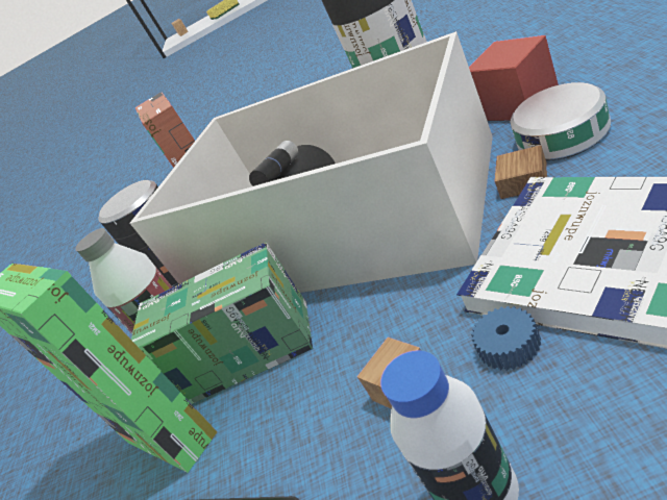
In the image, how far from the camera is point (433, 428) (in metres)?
0.28

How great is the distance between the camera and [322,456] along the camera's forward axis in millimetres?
404

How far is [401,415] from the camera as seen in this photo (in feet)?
0.92

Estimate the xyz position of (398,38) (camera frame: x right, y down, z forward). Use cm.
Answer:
(6.9, -22.5, 62.4)

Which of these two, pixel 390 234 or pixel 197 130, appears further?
pixel 197 130

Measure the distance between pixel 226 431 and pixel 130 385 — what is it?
3.65 inches

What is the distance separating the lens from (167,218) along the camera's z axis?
1.781 ft

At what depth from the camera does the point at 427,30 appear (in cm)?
97.1

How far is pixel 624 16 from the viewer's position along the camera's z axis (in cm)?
70.0

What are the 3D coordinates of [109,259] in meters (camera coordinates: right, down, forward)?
(-0.195, 0.009, 0.514)

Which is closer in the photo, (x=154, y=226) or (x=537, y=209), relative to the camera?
(x=537, y=209)

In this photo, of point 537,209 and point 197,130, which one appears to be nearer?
point 537,209

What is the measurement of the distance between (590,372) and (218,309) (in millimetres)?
267

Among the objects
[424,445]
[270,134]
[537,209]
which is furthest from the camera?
[270,134]

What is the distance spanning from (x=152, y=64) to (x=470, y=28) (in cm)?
131.7

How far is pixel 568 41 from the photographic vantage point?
2.348ft

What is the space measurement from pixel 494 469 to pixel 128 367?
0.821 feet

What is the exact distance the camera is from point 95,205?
41.34 inches

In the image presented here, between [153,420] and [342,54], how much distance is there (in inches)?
32.49

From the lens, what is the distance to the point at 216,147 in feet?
2.26

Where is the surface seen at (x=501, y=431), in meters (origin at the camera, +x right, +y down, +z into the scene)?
(0.102, 0.111, 0.358)

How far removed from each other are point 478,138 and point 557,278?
20.6 centimetres

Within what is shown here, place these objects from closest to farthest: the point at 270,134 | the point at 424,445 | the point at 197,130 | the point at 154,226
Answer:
1. the point at 424,445
2. the point at 154,226
3. the point at 270,134
4. the point at 197,130
